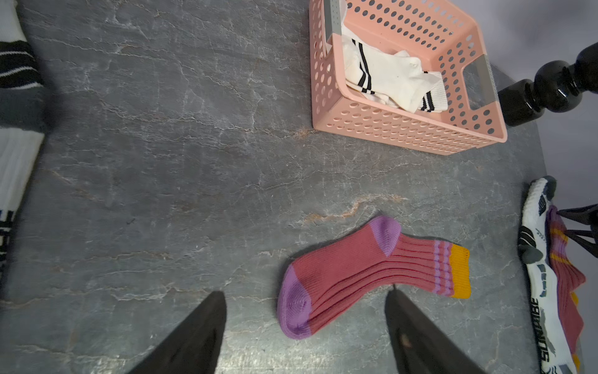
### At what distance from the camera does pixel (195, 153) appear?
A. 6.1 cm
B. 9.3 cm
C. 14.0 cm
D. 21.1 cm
D

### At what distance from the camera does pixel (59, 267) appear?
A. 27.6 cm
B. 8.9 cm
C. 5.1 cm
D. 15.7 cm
D

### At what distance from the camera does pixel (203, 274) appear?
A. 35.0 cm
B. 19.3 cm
B

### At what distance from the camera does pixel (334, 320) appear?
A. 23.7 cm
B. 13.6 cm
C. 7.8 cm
A

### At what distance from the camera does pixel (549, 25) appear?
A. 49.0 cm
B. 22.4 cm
A

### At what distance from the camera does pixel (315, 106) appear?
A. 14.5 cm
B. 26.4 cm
B

